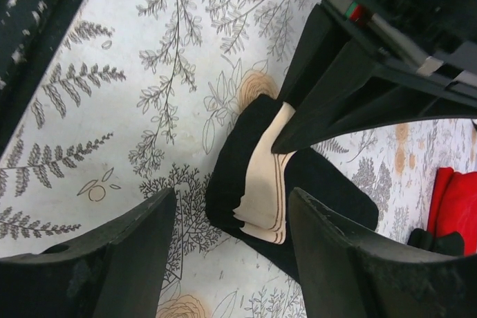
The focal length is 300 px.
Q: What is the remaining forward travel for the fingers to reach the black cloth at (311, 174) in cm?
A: To be level with the black cloth at (311, 174), the gripper must still advance 5.1 centimeters.
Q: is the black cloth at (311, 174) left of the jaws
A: no
